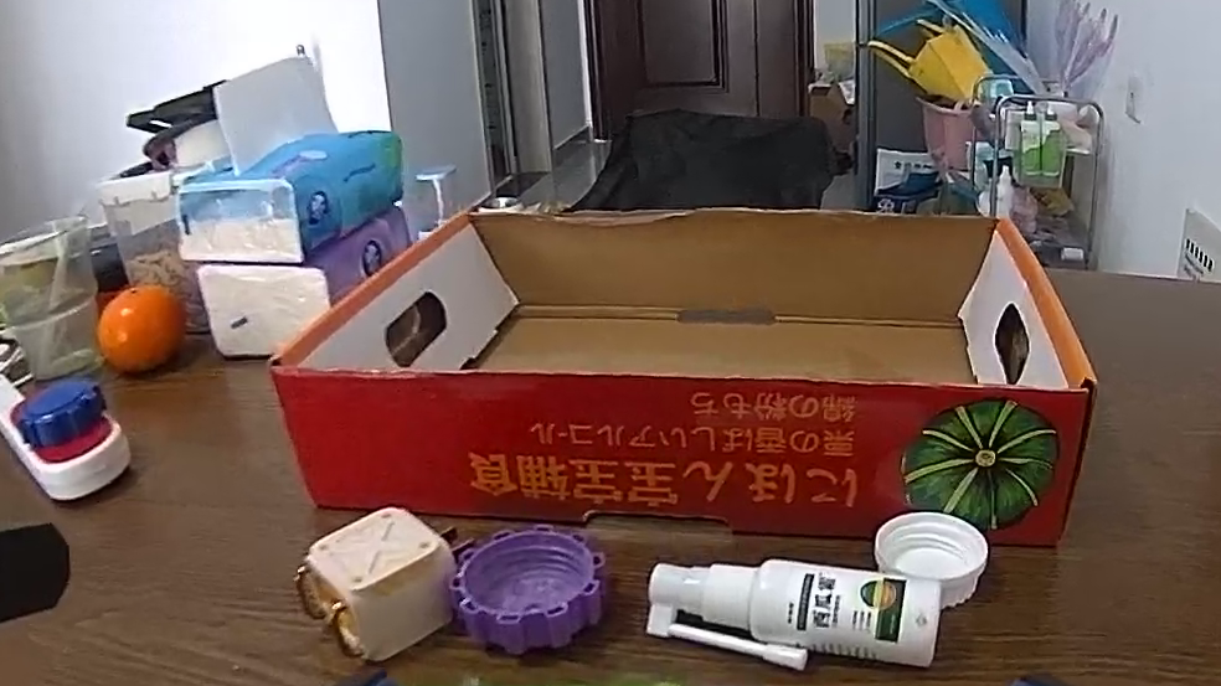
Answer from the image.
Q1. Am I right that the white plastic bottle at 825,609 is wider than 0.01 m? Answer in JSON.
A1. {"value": true}

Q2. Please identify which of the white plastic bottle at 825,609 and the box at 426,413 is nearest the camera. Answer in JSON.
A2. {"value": "white plastic bottle"}

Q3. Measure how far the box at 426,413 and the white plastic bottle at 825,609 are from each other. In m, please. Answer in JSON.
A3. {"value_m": 0.175}

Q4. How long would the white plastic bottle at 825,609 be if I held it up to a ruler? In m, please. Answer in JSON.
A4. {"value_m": 0.097}

